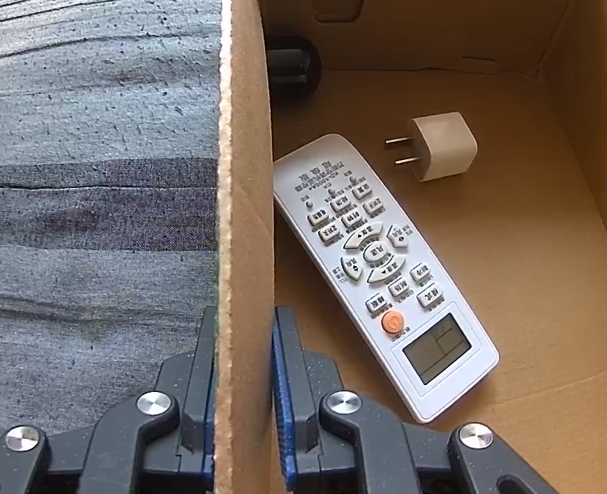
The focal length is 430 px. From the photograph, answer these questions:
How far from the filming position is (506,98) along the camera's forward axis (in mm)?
253

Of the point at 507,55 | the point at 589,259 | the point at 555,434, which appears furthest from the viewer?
the point at 507,55

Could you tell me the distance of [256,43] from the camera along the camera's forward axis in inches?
5.63

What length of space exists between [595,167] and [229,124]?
9.36 inches

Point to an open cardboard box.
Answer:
[244,146]

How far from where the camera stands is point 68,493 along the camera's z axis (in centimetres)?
6.3

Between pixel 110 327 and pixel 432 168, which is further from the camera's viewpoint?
pixel 432 168

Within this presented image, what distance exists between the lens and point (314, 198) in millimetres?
189

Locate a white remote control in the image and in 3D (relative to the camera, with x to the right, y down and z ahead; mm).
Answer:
(380, 272), at (33, 11, 180)

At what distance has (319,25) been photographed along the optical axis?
0.728 ft

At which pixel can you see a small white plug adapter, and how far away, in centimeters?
[443,146], 20.2 centimeters

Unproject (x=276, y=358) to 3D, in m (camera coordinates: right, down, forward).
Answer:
(-0.006, 0.027, 0.101)

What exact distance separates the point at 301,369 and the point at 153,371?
10.5 cm

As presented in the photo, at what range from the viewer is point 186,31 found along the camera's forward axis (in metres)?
0.257

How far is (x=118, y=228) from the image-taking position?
199 mm

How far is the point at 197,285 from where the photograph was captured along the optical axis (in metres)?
0.192

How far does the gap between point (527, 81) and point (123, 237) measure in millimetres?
280

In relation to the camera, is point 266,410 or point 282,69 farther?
point 282,69

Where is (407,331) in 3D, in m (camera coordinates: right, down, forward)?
(0.044, 0.035, 0.175)

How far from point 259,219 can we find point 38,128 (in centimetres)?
19.4
